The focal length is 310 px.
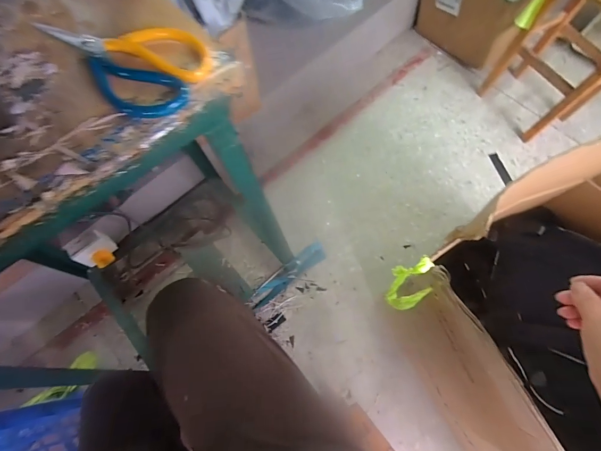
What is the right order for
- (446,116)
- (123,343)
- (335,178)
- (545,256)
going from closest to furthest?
(545,256)
(123,343)
(335,178)
(446,116)

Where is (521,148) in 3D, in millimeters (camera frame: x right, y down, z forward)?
(843, -293, 1173)

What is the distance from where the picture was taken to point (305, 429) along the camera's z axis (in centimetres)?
38.0

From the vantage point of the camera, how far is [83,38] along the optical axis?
0.301 metres

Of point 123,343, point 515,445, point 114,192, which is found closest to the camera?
point 515,445

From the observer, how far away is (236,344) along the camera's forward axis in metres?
0.401

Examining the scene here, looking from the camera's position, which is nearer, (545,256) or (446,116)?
(545,256)

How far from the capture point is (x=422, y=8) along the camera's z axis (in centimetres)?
127.4

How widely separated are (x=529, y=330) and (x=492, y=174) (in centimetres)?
67.1

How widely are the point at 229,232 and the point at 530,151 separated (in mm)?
1156

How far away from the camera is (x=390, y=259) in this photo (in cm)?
102.5

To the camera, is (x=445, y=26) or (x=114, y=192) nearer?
(x=114, y=192)

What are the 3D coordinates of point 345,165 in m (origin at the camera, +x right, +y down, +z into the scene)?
(0.166, -0.222, 1.139)

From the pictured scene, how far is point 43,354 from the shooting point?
0.997m

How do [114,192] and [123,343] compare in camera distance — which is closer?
[114,192]

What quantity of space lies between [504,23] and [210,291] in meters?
1.332

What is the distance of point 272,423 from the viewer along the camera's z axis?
37.2 centimetres

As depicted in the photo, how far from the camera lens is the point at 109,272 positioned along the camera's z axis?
1.031 metres

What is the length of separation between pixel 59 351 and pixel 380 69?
1530 mm

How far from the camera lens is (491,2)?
1067 millimetres

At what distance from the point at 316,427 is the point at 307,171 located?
2.935ft

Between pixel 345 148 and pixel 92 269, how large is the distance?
943 millimetres

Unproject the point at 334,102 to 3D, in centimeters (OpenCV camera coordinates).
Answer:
(13.9, -49.8, 124.3)
